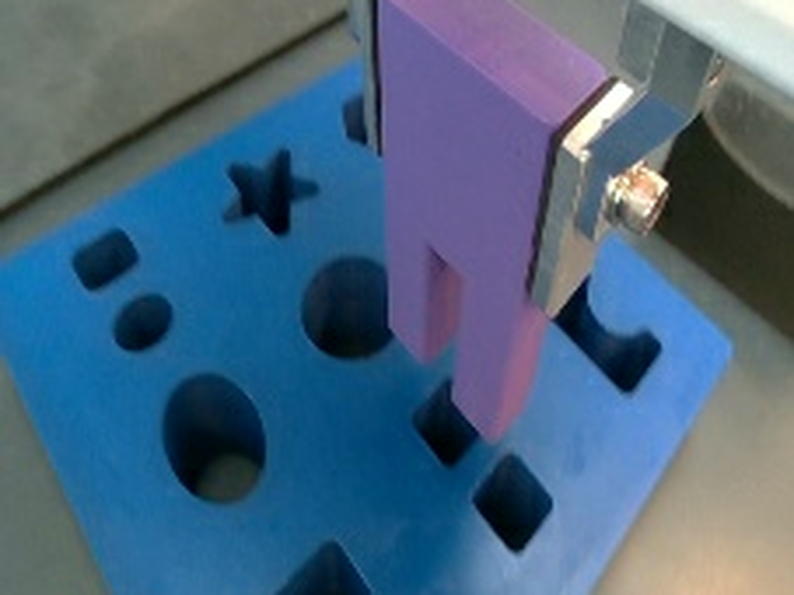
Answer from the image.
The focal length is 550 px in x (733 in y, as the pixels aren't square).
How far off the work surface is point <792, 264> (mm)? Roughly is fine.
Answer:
~34mm.
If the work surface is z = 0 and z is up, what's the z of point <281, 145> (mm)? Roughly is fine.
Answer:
~49mm.
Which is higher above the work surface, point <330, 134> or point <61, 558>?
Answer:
Point <330, 134>.
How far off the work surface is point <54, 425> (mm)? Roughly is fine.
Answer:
~49mm.
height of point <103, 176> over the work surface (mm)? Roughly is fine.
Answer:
~0mm.
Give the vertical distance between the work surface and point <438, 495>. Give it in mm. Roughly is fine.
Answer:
~49mm.
